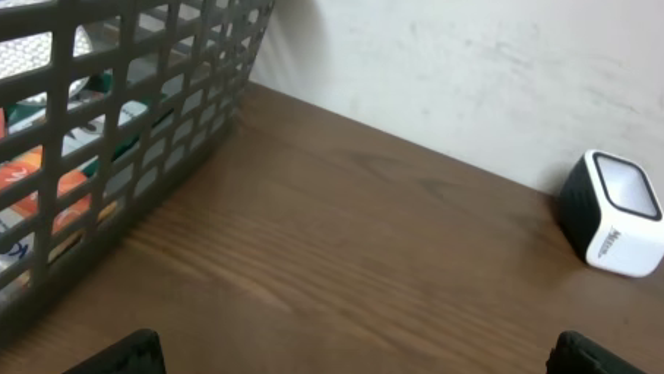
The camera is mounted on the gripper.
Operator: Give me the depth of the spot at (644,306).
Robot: 18.0 in
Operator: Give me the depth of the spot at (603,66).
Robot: 20.9 in
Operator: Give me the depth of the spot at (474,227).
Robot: 19.1 in
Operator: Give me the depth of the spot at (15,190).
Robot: 7.4 in
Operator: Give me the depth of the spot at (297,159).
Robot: 19.3 in
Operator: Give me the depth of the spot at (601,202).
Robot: 18.8 in
